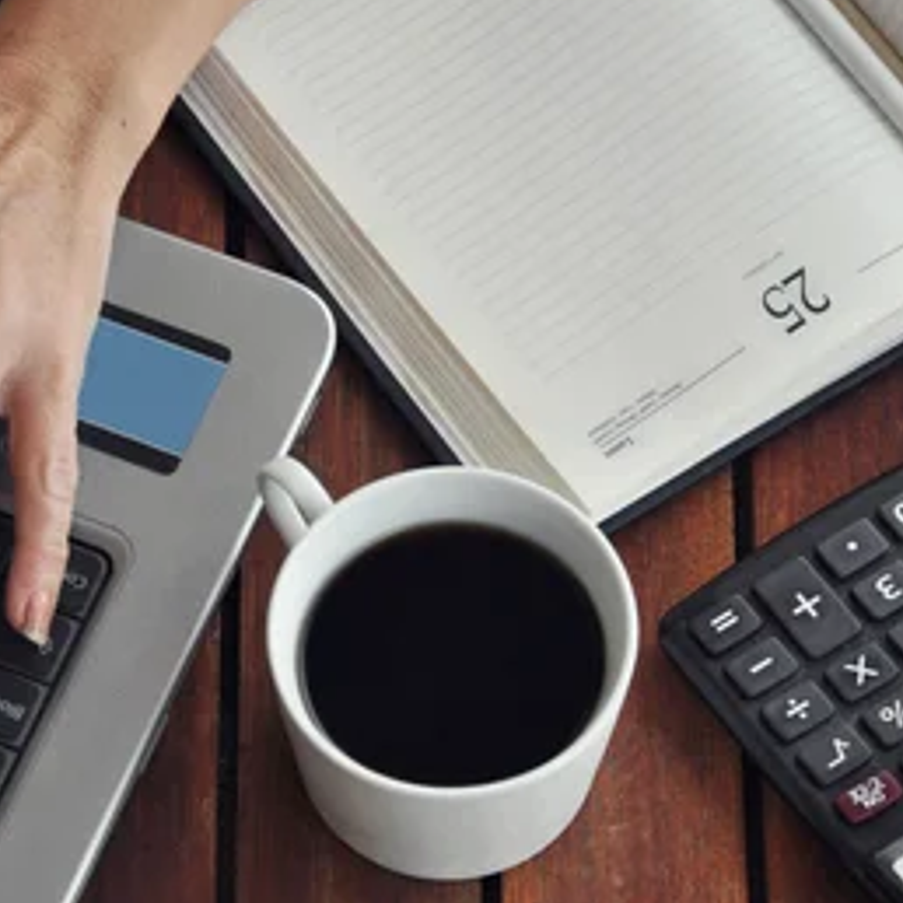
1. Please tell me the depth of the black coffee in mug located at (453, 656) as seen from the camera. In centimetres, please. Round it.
Somewhere near 84 cm.
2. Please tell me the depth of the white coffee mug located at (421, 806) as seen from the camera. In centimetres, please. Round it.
Somewhere near 82 cm.
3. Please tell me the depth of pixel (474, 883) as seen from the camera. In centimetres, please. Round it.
Somewhere near 89 cm.
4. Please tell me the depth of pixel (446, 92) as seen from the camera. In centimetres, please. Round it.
Somewhere near 96 cm.
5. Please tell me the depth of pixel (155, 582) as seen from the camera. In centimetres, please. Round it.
Somewhere near 88 cm.
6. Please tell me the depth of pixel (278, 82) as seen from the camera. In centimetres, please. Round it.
Somewhere near 96 cm.
